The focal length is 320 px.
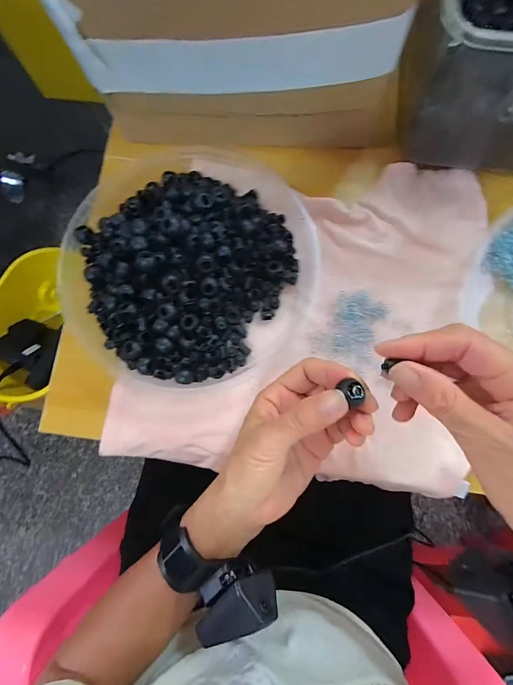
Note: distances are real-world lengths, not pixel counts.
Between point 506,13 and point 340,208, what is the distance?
24.1 centimetres

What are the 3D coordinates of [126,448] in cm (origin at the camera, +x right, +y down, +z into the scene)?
(-12.0, 9.8, 29.8)

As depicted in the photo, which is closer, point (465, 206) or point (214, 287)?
point (214, 287)

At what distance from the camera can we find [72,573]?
382 mm

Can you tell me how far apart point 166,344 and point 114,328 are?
0.174 feet

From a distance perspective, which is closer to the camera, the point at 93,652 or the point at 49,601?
the point at 93,652

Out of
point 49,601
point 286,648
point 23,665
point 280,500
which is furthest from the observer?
point 49,601

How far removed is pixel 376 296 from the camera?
0.325m

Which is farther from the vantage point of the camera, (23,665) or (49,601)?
(49,601)

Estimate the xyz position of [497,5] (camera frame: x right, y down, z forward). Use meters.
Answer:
(0.235, -0.329, 0.317)

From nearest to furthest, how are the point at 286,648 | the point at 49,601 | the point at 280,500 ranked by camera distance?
the point at 280,500
the point at 286,648
the point at 49,601

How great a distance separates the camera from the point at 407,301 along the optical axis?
321 millimetres

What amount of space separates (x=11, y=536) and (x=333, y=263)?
96.2 centimetres

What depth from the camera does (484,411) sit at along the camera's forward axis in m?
0.170

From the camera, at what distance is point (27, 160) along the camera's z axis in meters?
0.952

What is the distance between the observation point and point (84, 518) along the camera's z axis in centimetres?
77.9

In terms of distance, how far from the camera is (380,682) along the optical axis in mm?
235

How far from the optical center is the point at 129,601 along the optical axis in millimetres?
259

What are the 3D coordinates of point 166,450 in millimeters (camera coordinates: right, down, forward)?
(-83, 100, 299)

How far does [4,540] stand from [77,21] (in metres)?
1.000

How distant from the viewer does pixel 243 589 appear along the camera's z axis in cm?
22.2

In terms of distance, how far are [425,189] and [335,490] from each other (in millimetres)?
371

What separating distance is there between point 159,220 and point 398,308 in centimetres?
23.9
